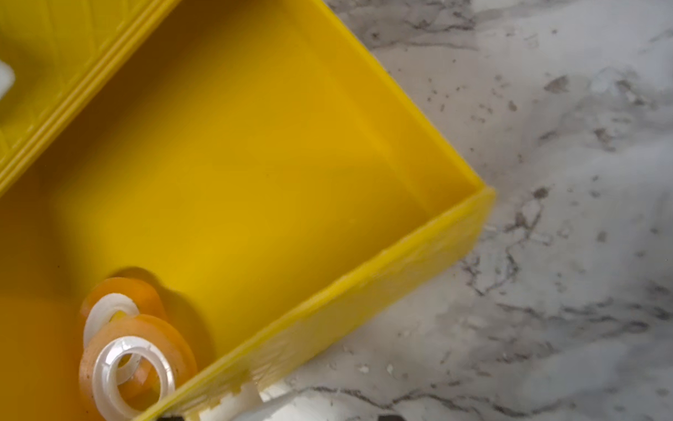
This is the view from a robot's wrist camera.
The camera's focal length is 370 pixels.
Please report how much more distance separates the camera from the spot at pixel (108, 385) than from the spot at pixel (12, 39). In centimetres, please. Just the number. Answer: 5.2
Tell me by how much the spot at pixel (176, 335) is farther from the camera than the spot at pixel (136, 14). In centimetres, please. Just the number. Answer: 4.4
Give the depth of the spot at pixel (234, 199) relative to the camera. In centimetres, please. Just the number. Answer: 15.8
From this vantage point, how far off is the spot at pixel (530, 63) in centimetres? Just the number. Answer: 14.9
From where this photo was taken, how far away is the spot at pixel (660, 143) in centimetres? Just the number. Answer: 13.3
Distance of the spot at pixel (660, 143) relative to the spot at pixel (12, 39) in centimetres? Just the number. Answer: 18.6
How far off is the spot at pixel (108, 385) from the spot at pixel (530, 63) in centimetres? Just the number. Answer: 19.7
